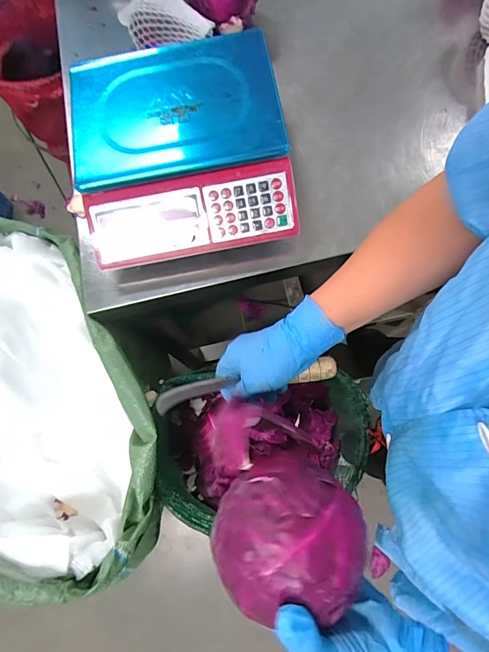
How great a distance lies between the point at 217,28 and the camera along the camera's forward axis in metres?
0.66

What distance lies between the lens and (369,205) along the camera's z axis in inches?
23.34

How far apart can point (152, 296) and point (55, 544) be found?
0.36m

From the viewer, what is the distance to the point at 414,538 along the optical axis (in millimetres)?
318

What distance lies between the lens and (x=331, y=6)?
739mm

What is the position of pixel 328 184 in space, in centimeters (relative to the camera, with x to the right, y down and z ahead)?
(13.4, -22.7, 60.7)

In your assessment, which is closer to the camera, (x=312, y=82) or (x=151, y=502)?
(x=151, y=502)

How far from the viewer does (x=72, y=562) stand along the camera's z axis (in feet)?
1.66

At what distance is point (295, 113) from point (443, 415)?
23.20 inches

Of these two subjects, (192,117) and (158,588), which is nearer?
(192,117)

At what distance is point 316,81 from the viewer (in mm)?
671

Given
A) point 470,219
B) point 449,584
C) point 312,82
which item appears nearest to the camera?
point 470,219

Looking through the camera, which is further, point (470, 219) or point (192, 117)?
point (192, 117)

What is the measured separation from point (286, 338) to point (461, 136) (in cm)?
21.8

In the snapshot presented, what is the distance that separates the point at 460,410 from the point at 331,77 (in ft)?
2.08

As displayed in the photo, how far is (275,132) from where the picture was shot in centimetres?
50.6

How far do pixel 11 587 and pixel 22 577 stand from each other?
0.04 m

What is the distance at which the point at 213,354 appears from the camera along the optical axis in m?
1.17

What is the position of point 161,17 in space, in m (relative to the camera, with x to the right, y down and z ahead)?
(-0.138, -0.511, 0.628)

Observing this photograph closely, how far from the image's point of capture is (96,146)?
0.53 meters

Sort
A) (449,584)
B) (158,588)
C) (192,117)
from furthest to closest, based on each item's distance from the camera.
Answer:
(158,588), (192,117), (449,584)

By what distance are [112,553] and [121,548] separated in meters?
0.01

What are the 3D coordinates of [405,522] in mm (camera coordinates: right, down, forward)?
(136, 167, 321)
